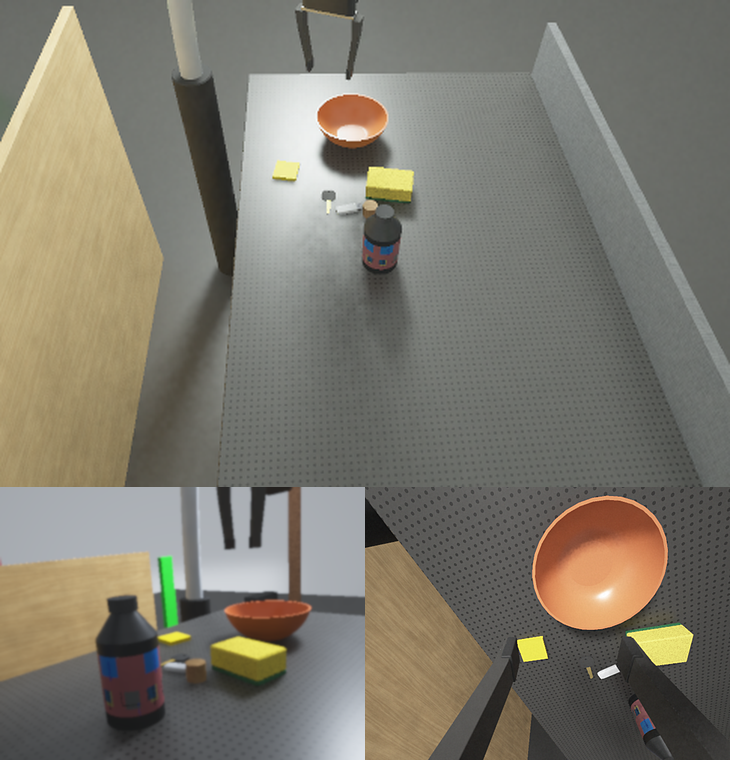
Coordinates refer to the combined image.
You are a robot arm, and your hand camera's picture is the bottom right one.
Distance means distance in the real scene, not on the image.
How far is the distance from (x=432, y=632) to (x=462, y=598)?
486 mm

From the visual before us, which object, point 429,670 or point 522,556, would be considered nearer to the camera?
point 522,556

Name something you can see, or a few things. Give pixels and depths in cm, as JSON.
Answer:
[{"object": "sponge", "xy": [664, 643], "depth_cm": 27.7}, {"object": "bowl", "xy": [600, 562], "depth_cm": 24.7}, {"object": "tile", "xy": [532, 648], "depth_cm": 32.3}, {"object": "plug", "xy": [609, 671], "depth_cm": 35.0}, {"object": "key", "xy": [587, 664], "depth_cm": 34.8}]

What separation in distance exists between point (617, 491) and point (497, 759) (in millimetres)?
961

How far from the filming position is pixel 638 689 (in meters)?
0.10

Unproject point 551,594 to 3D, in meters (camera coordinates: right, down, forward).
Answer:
(0.005, -0.040, 0.246)

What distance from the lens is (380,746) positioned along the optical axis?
425 mm

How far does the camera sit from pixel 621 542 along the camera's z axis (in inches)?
8.99

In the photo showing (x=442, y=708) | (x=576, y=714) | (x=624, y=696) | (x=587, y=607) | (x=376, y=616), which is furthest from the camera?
(x=442, y=708)

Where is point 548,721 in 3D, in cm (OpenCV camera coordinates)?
(0.4, 24.6, 45.7)

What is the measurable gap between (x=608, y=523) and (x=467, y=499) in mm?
168

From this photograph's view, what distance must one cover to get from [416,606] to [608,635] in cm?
65.4

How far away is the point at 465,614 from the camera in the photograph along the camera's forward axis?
29.7 cm

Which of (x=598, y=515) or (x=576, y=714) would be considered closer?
(x=598, y=515)

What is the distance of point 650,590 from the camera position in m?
0.22

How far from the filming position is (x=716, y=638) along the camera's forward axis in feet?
1.03

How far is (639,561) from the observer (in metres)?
0.23

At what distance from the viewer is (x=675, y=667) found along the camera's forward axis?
352mm
